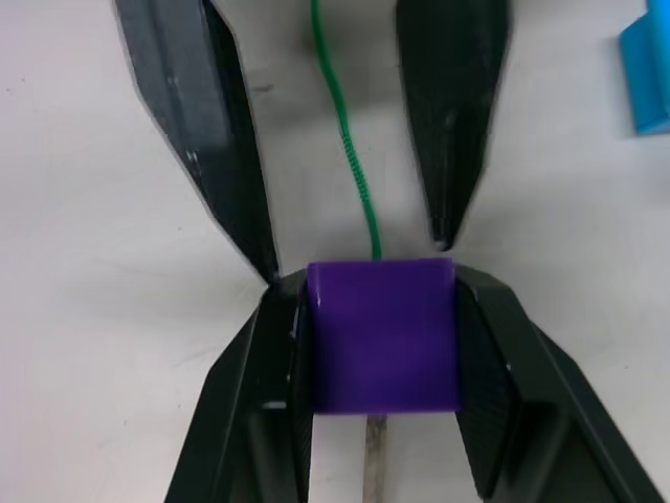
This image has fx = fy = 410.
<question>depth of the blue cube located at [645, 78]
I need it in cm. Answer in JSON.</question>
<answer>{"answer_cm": 10.2}</answer>
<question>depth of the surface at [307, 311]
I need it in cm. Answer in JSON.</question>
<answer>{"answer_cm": 7.6}</answer>
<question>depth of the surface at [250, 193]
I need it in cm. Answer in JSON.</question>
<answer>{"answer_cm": 7.4}</answer>
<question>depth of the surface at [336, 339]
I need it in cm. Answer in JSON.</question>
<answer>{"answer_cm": 7.6}</answer>
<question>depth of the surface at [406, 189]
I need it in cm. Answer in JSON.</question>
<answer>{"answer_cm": 10.4}</answer>
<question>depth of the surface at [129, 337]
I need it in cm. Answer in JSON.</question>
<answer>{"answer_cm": 10.4}</answer>
